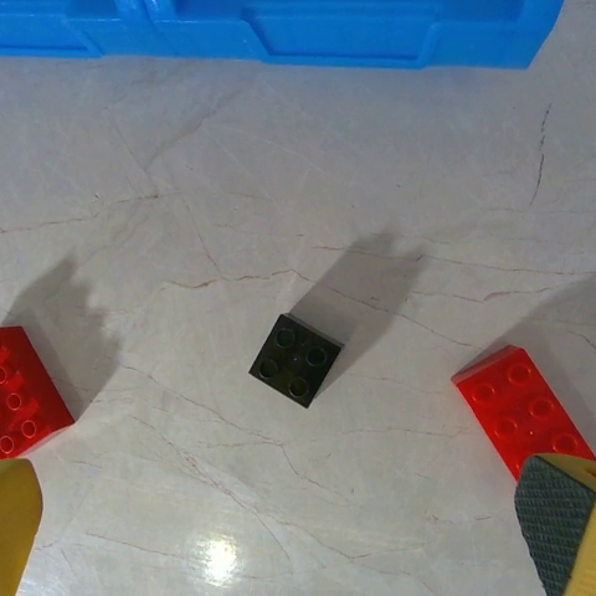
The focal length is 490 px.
Q1. Which direction, right or left in the image, do you nudge the studs-up brick at (515, 406) to move it nearer the small black cube brick at (294, 360)?
A1. left

Q2. Project the centers of the studs-up brick at (515, 406) and the small black cube brick at (294, 360) onto the image's horizontal axis. Which end of the resulting interval, right or left, comes from the studs-up brick at (515, 406)?
A2. right

